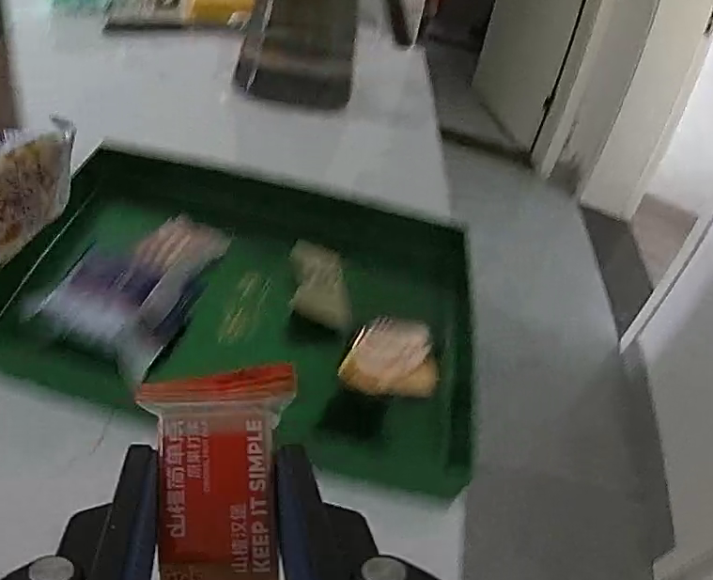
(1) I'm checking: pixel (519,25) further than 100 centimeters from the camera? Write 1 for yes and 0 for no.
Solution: 1
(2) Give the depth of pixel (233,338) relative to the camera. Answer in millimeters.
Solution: 348 millimeters.
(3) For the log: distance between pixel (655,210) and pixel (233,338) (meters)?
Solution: 2.733 meters.
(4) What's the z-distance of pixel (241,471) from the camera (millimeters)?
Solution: 110 millimeters.
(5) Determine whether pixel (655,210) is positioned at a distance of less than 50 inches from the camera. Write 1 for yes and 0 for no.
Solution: 0
